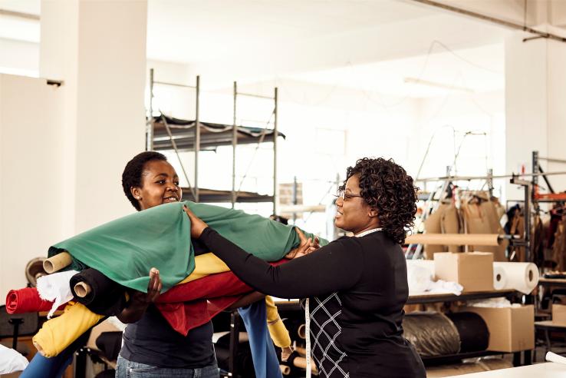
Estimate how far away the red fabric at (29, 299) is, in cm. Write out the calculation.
Edges: (5, 307), (52, 303)
Real size ≈ 11.9 cm
Size in the image = √((52 - 5)² + (307 - 303)²) = 47 px
Focal length ≈ 740 px
Distance from the camera = focal length × real size / size in the image = 740 × 11.9 / 47 = 187.4 cm
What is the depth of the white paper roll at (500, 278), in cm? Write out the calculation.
Edges: (498, 263), (499, 289)
Real size ≈ 20.1 cm
Size in the image = √((499 - 498)² + (289 - 263)²) = 26 px
Distance from the camera = focal length × real size / size in the image = 740 × 20.1 / 26 = 572.1 cm
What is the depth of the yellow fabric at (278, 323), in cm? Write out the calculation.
Edges: (266, 296), (289, 347)
Real size ≈ 19.3 cm
Size in the image = √((289 - 266)² + (347 - 296)²) = 56 px
Distance from the camera = focal length × real size / size in the image = 740 × 19.3 / 56 = 255.0 cm
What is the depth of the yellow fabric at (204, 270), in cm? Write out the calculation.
Edges: (178, 284), (229, 270)
Real size ≈ 15.5 cm
Size in the image = √((229 - 178)² + (284 - 270)²) = 53 px
Distance from the camera = focal length × real size / size in the image = 740 × 15.5 / 53 = 216.4 cm
